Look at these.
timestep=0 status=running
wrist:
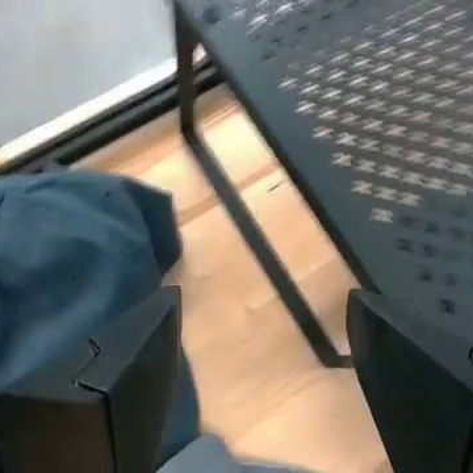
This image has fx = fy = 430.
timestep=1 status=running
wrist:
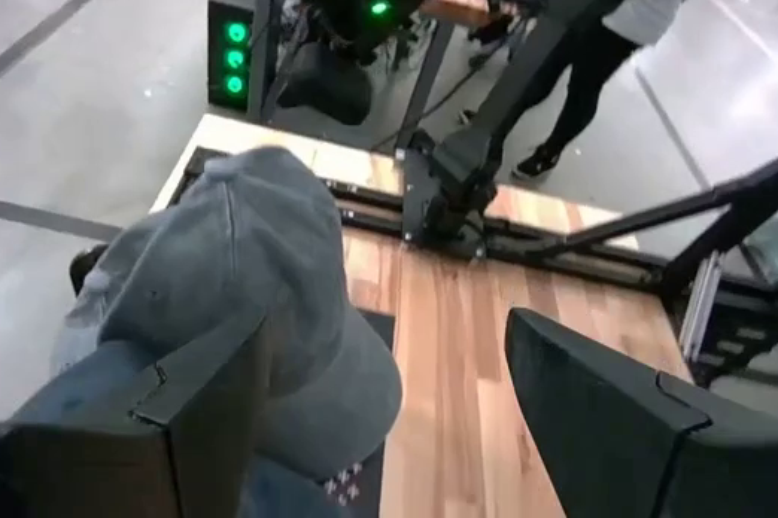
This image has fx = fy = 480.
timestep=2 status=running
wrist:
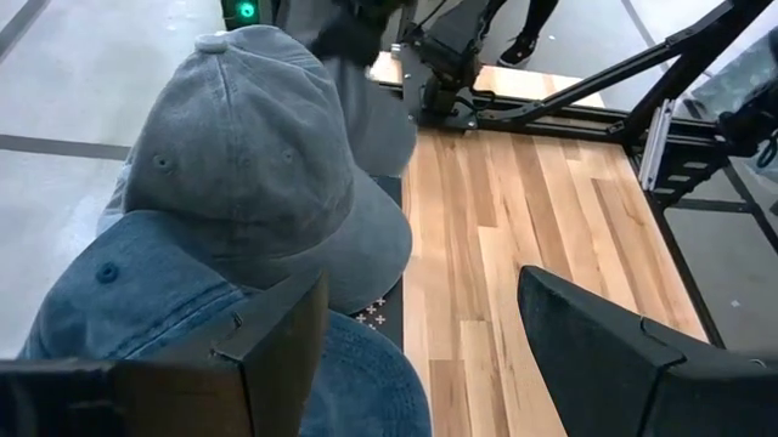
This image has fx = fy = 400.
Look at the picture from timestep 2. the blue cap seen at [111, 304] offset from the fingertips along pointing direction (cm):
5
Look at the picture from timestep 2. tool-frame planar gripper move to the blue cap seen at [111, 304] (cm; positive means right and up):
[-13, -4]
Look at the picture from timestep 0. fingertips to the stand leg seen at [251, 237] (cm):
25
